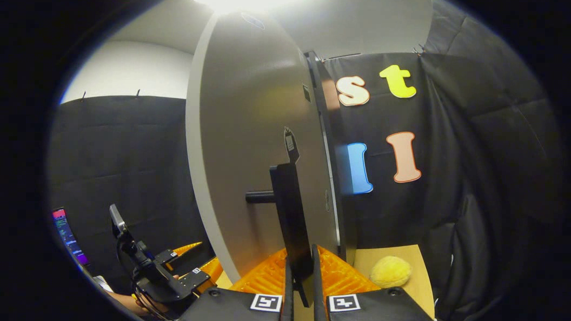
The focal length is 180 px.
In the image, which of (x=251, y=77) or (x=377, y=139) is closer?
(x=251, y=77)

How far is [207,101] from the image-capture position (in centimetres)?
8.8

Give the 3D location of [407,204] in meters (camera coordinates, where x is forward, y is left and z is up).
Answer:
(0.710, -0.638, -0.250)

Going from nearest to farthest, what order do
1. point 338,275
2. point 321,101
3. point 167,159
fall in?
1. point 338,275
2. point 321,101
3. point 167,159

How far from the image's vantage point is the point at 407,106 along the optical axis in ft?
2.323

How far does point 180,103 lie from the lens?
1.252 meters

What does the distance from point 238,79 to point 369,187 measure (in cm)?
85.9

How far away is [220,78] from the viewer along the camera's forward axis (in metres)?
0.100

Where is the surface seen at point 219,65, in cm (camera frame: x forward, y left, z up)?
(9.8, 4.8, 7.6)

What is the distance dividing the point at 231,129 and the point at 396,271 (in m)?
0.665

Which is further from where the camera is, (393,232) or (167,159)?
(167,159)

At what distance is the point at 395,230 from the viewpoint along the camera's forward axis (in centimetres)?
73.2

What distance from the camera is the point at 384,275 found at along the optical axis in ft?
1.281

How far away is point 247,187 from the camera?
0.112 metres

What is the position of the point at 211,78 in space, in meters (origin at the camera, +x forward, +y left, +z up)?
(0.091, 0.048, 0.060)

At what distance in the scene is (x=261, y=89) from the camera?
0.154m

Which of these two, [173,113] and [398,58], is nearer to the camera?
[398,58]

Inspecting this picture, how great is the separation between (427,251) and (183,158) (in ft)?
6.028

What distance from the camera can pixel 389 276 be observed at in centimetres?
37.5

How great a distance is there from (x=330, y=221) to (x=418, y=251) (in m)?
0.640

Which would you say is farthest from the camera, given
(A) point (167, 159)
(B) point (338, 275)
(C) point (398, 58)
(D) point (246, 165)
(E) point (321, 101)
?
(A) point (167, 159)

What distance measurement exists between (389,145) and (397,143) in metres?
0.044

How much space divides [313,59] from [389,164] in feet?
2.220
